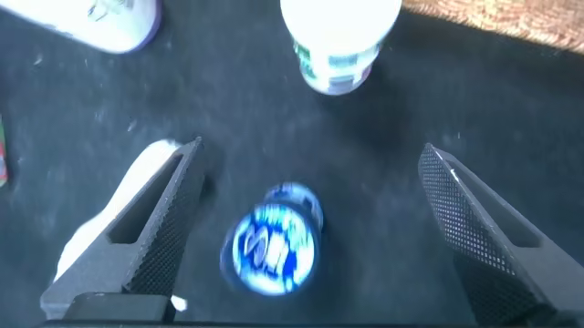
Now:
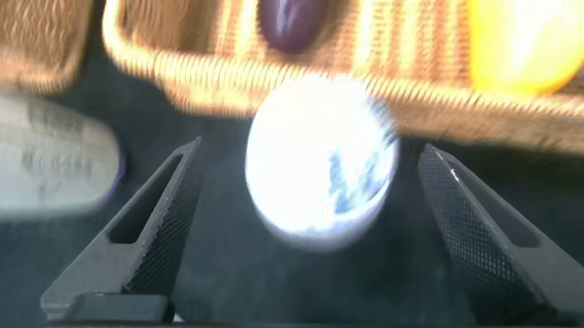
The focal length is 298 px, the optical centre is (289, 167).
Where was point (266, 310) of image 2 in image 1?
[273, 162]
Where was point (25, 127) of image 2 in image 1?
out of view
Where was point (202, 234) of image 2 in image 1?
[224, 90]
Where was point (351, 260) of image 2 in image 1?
[355, 128]
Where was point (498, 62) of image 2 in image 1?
out of view
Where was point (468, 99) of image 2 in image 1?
out of view
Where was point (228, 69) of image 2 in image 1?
out of view
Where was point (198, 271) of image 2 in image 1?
[218, 122]
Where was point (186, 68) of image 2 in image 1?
out of view
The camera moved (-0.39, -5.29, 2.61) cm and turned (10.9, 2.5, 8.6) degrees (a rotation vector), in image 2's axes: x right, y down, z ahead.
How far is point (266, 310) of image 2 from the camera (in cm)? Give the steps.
Same point in image 1: (273, 162)
Lens distortion: small
Without the rotation = (273, 162) rotated by (-10.9, -2.5, -8.6) degrees = (263, 223)
Shift in y = 223 − 310 = -87 px
Pixels from centre = 223 − 167 = 56 px
Depth = (focal length × move down − pixels from centre × move ahead) ÷ shift = (298 × (-5.29) − 56 × 2.61) ÷ (-87) = (-1576.42 − 146.16) ÷ (-87) = -1722.58 ÷ (-87) = 19.8 cm
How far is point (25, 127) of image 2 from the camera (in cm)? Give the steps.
Same point in image 1: out of view, so can't triangulate
Estimated depth ≈ 14.2 cm
